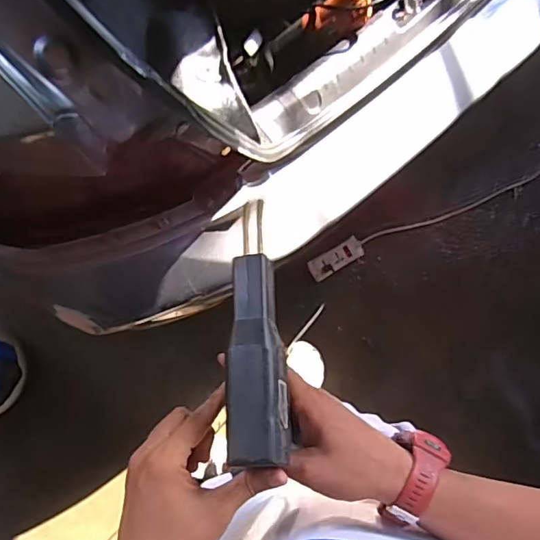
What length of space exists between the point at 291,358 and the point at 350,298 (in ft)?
0.846

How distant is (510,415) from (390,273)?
0.560m

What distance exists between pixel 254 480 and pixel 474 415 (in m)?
1.311

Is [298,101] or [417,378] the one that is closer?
[298,101]

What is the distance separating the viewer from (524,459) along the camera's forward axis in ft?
4.774

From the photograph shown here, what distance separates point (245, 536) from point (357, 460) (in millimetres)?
157

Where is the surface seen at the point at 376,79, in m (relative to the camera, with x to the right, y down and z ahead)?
(0.167, -0.290, 0.865)

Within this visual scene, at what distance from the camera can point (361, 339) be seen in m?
1.464

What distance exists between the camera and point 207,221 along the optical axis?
0.733 m

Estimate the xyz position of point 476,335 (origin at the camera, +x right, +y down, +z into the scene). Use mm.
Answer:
(615, 212, 1527)

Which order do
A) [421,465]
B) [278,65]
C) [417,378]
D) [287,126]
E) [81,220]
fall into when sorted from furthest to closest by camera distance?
[417,378] > [278,65] > [287,126] > [81,220] > [421,465]

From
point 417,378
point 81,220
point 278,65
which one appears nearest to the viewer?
point 81,220

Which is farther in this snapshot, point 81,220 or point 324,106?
point 324,106

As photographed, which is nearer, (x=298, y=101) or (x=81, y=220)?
(x=81, y=220)

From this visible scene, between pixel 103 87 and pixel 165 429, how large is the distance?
0.294 meters

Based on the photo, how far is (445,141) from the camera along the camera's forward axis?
1.549 metres

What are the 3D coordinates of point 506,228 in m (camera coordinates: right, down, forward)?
(0.713, -0.107, 1.598)

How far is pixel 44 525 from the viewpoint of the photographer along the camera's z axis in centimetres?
131.7

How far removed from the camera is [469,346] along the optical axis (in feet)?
4.985

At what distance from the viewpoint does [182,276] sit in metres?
0.755

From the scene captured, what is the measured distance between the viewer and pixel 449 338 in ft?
4.919

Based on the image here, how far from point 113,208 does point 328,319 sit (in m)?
0.866

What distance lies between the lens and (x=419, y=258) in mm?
1538
